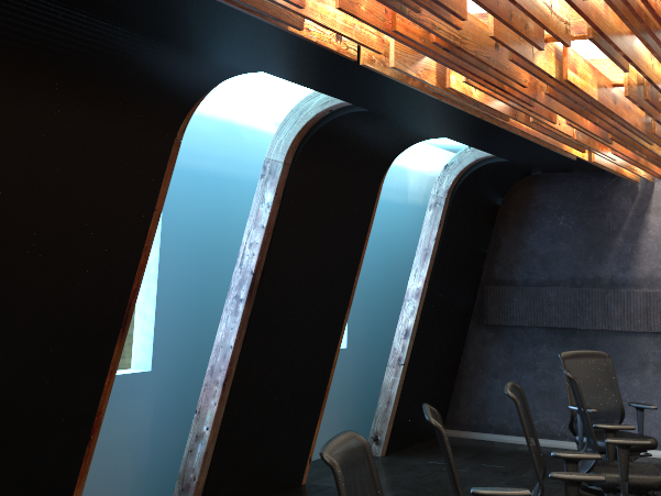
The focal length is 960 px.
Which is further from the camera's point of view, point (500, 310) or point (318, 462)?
point (500, 310)

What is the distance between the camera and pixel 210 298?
8.64 metres

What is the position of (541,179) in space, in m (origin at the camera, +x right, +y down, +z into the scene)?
(2.51, -0.80, 11.47)

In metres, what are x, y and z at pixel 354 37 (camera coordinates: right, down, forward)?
(0.11, -0.98, 4.47)

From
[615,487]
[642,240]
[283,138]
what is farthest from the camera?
[642,240]

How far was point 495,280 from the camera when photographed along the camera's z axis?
11721 mm

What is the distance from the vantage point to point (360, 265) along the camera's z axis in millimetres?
8964

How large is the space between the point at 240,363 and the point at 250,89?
275 cm

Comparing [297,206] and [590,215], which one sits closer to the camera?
[297,206]

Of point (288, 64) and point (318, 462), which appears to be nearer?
point (288, 64)

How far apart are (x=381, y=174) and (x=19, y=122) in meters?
4.22

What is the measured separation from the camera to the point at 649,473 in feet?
22.3

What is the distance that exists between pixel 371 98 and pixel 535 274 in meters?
5.44

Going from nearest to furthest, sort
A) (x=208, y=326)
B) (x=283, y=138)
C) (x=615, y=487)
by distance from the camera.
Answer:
(x=615, y=487) < (x=283, y=138) < (x=208, y=326)

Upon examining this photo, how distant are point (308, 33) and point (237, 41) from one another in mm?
726

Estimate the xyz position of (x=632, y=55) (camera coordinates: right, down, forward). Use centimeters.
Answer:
(153, -95, 474)

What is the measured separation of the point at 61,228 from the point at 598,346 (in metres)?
7.26

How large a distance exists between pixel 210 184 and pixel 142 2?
4.22m

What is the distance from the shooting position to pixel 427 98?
660cm

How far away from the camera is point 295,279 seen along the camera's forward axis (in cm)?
798

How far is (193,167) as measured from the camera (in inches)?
329

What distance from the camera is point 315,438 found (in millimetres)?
9122

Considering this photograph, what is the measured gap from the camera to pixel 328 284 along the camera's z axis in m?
8.49
